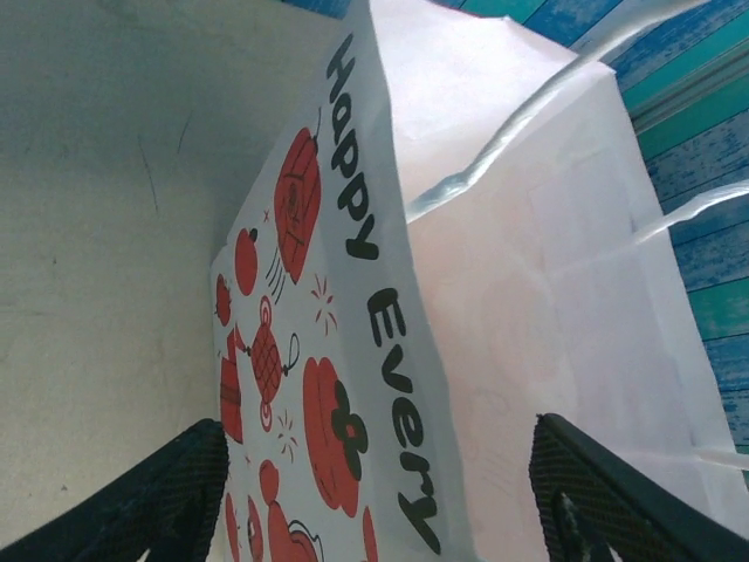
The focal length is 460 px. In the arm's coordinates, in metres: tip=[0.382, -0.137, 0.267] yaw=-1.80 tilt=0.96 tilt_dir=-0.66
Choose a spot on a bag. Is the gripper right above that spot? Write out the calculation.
Bag: pixel (393, 357)
Where the gripper would land: (184, 452)
Offset right in the picture ~ 0.012 m
Offset up in the picture ~ 0.021 m
Picture right, in the arm's axes = (cos(yaw), sin(yaw)) = (cos(-1.80), sin(-1.80)) = (-0.227, -0.974)
Picture up, in the arm's axes = (-sin(yaw), cos(yaw)) = (0.974, -0.227)
Move = offset right * picture right + offset up * picture up = 0.012 * (-0.227, -0.974) + 0.021 * (0.974, -0.227) = (0.018, -0.016) m
Goal = tip + move = (0.382, -0.137) + (0.018, -0.016) = (0.400, -0.153) m
Length of the move = sqrt(0.018**2 + (-0.016)**2) = 0.024 m
Lined up (within 0.02 m)? 0.024 >= 0.02, so no
